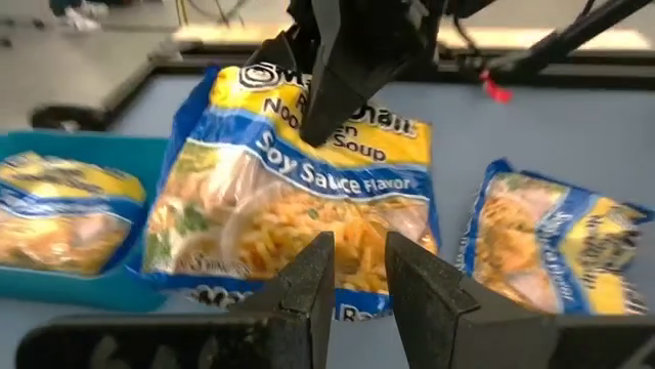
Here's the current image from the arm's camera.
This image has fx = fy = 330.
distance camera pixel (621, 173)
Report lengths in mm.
It's roughly 310 mm from the lens.

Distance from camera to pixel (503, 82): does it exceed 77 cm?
No.

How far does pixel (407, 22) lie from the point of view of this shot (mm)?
156 mm or so.

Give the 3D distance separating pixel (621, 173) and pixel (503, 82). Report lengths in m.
About 0.171 m, straight-line.

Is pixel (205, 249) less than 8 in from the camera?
Yes.

